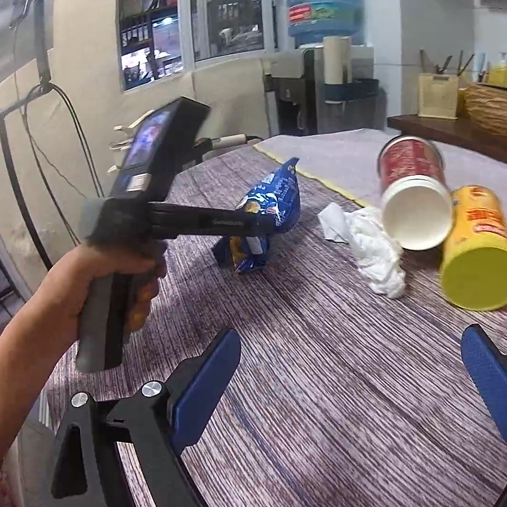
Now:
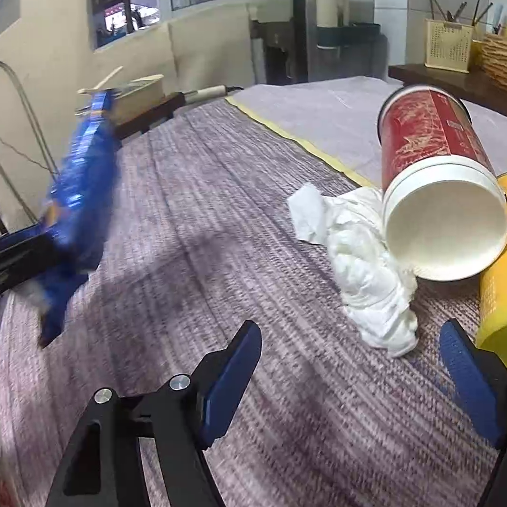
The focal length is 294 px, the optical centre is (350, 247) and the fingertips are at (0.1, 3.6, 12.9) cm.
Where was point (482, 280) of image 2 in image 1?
[442, 248]
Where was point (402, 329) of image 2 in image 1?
[394, 275]
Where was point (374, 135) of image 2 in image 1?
[374, 173]
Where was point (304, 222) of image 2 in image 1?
[330, 228]
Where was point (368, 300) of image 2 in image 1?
[374, 260]
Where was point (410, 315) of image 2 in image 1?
[400, 269]
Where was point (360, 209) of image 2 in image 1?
[367, 218]
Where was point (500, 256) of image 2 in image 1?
[450, 232]
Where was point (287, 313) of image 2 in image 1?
[322, 278]
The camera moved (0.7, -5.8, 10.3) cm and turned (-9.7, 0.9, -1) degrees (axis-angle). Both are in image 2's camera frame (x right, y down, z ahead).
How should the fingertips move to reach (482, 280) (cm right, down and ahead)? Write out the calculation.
Same point in image 1: (442, 248)
Lens distortion: significant, but it mostly cancels in the depth
Corrected for the turn = (442, 248) rotated by (9.7, -0.9, 1) degrees = (439, 199)
Shift in y = 199 − 280 = -81 px
Pixels from centre = 199 − 247 = -48 px
Depth = (focal length × move down − pixels from centre × move ahead) / shift = (294 × (-5.8) − (-48) × 10.3) / (-81) = (-1705.2 − (-494.4)) / (-81) = -1210.8 / (-81) = 14.9 cm
Right of the camera ≈ 7.3 cm
Down from the camera ≈ 1.9 cm
Offset = (right, down, depth) − fingertips = (7.3, 1.9, 14.9) − (0.1, 3.6, 12.9) = (7.2, -1.7, 2.0) cm
Between the fingers? no
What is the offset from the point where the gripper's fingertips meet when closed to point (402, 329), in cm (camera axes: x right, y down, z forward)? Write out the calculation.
Same point in image 1: (394, 275)
Lens distortion: small
Corrected for the turn = (394, 275) rotated by (9.7, -0.9, 1) degrees = (389, 226)
Shift in y = 226 − 329 = -103 px
Pixels from centre = 226 − 247 = -21 px
Depth = (focal length × move down − pixels from centre × move ahead) / shift = (294 × (-5.8) − (-21) × 10.3) / (-103) = (-1705.2 − (-216.3)) / (-103) = -1488.9 / (-103) = 14.5 cm
Right of the camera ≈ 2.7 cm
Down from the camera ≈ 4.2 cm
Offset = (right, down, depth) − fingertips = (2.7, 4.2, 14.5) − (0.1, 3.6, 12.9) = (2.6, 0.6, 1.6) cm
Between the fingers? maybe
